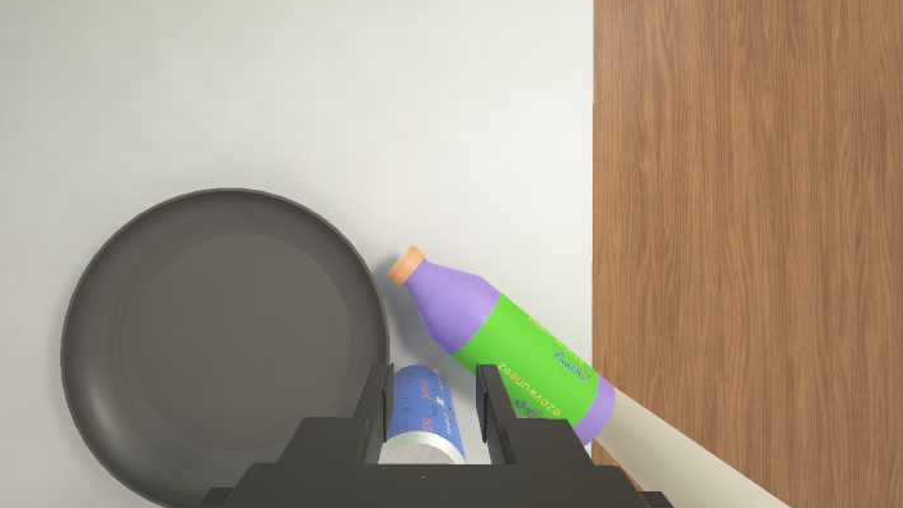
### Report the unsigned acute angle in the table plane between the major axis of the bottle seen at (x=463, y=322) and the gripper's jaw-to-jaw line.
40 deg

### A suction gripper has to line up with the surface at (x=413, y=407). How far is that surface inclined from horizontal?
90 deg

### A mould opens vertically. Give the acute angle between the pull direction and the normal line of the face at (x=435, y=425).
90 deg

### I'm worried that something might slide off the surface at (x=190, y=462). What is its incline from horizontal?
31 deg

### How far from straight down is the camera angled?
4 deg

